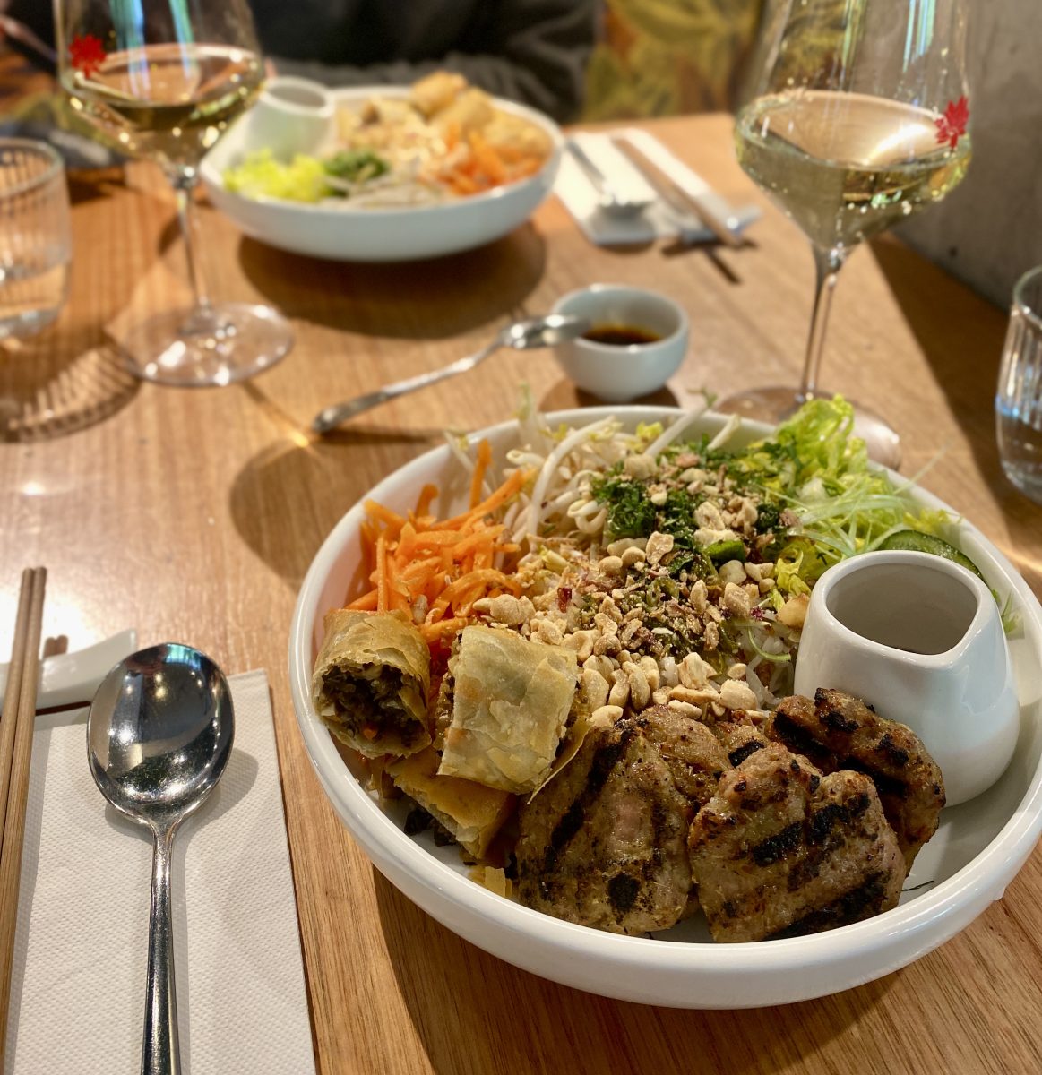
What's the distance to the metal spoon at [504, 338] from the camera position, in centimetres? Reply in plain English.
Somewhere near 70.5 cm.
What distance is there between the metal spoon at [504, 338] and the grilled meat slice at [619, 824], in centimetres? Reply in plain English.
Close to 31.7 cm.
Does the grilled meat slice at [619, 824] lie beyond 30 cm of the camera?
yep
